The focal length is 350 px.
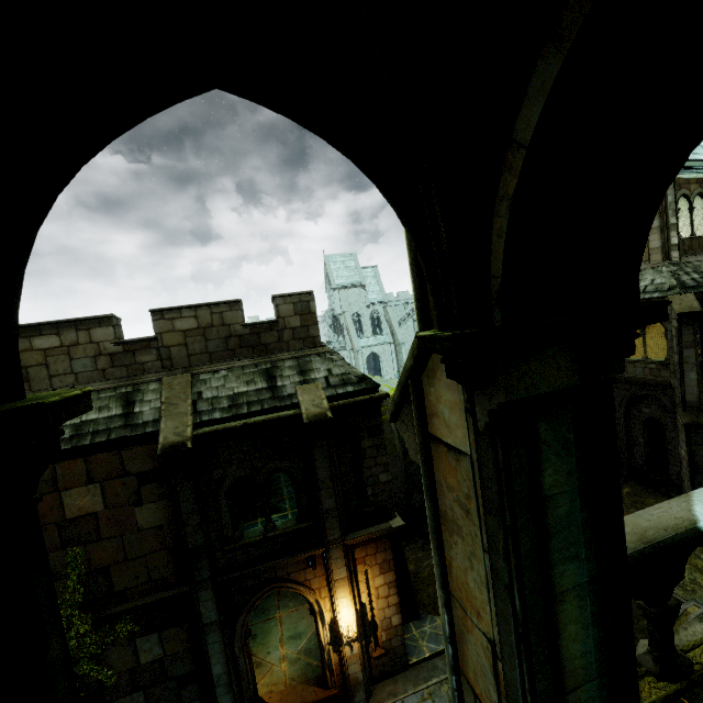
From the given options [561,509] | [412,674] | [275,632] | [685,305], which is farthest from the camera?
[275,632]

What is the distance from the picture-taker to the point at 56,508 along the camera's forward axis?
9031 mm

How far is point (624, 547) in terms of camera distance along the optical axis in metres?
2.11

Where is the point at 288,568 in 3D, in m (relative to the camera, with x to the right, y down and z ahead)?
(-1.91, 6.57, 10.65)

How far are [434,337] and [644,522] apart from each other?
2.88 meters

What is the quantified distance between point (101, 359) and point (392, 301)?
53113mm

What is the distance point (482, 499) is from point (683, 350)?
16.6m

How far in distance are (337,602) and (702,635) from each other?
989 cm

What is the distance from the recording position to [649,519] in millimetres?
3078

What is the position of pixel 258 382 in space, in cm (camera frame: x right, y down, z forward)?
(-288, 97, 1091)

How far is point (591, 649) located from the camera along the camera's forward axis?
210 cm

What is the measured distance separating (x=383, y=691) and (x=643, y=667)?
1213 centimetres

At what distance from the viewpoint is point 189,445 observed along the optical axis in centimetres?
920

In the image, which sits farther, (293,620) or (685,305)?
(293,620)

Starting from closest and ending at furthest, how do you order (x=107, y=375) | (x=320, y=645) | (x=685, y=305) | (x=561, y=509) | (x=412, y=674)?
(x=561, y=509), (x=107, y=375), (x=320, y=645), (x=412, y=674), (x=685, y=305)

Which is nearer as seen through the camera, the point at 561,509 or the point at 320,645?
the point at 561,509

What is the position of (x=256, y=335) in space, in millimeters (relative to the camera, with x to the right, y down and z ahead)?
(-3100, -520, 11469)

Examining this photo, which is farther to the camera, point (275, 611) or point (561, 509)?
point (275, 611)

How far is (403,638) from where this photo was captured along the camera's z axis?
475 inches

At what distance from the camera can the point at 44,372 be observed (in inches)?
392

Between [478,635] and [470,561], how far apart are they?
563mm

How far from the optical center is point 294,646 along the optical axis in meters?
13.6

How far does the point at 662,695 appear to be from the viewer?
284 cm
